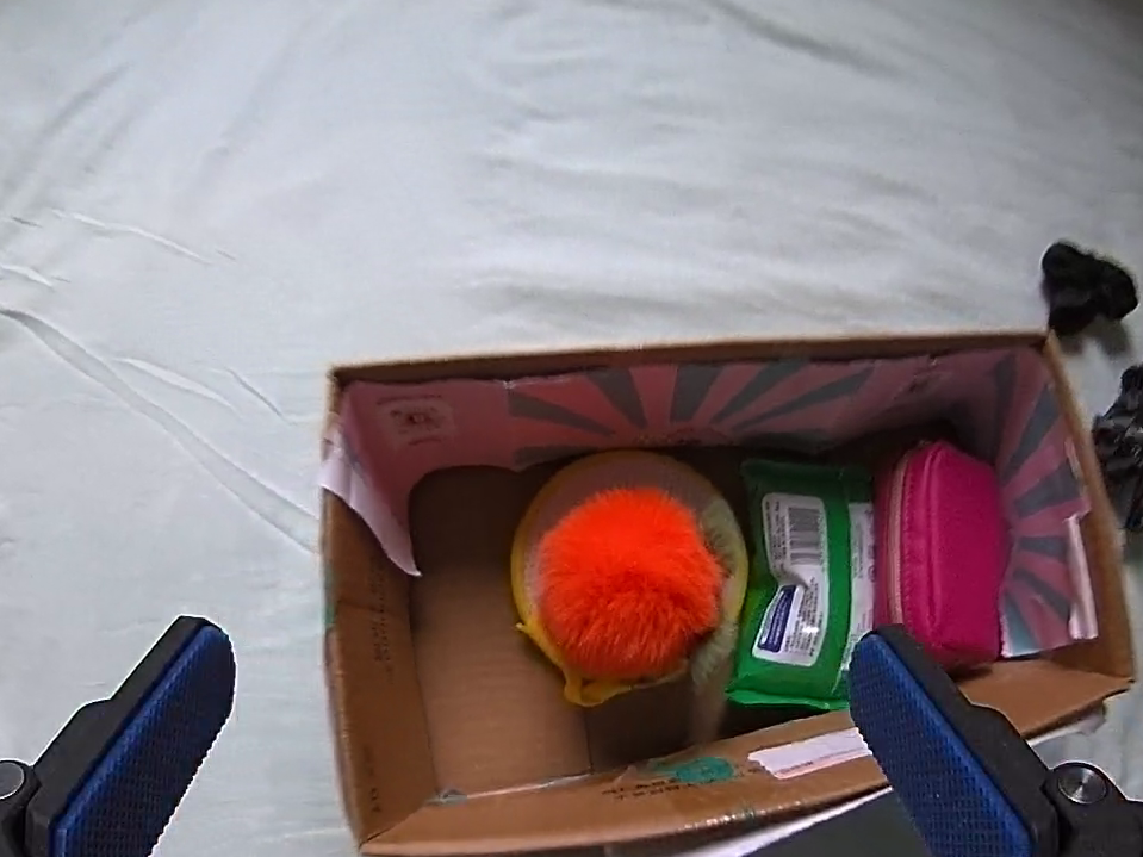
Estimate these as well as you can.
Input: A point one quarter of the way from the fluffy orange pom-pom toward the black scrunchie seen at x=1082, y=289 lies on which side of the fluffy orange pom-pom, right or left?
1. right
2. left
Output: 1
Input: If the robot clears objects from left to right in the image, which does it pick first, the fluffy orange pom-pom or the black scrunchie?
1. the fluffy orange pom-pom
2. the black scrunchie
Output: 1
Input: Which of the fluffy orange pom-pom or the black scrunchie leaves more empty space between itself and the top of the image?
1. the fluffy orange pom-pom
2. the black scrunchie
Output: 1
